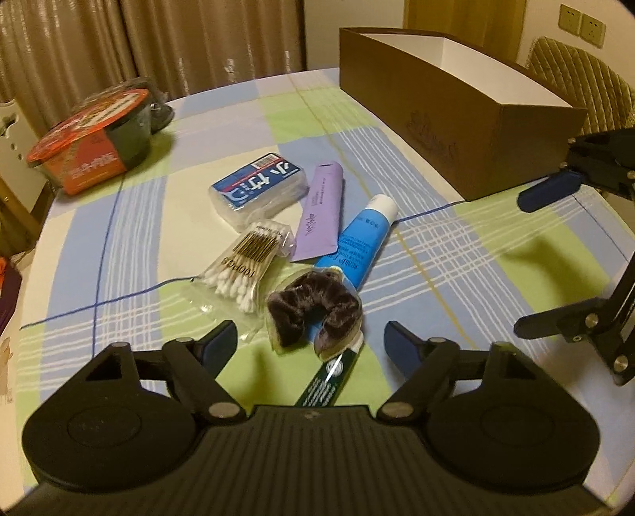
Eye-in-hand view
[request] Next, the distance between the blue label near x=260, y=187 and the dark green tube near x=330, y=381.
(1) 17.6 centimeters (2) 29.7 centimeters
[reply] 1
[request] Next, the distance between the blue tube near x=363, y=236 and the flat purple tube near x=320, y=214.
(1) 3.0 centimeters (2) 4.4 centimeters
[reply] 2
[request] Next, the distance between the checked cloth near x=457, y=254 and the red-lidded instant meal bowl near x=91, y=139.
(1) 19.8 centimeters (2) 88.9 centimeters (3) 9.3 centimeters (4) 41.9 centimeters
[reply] 4
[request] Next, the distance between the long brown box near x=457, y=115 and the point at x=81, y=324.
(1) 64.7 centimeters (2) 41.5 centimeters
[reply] 2
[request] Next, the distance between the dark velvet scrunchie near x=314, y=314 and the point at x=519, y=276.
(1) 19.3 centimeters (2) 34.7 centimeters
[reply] 1
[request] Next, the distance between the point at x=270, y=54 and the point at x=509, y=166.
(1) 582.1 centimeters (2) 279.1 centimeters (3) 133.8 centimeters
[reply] 3
